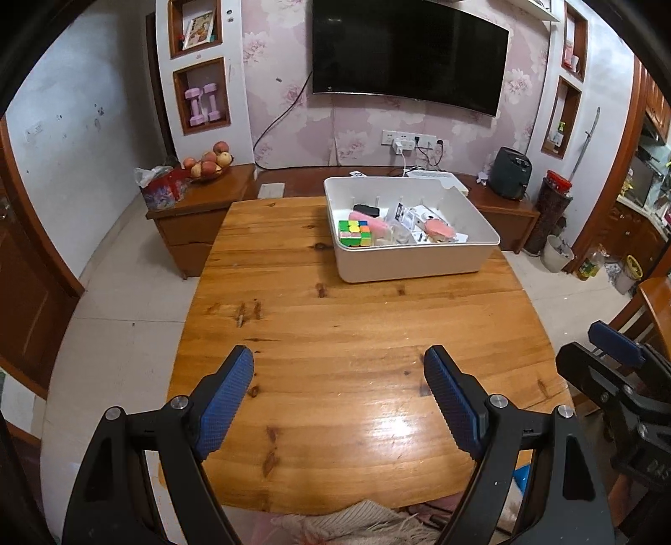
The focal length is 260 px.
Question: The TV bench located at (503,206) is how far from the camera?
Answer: 121.5 cm

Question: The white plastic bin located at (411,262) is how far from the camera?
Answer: 40.8 cm

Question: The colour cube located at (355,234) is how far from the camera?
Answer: 43.9 cm

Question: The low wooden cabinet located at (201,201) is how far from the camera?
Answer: 95.6 cm

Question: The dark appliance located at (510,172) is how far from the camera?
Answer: 116.0 cm

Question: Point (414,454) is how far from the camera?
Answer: 25.4 cm

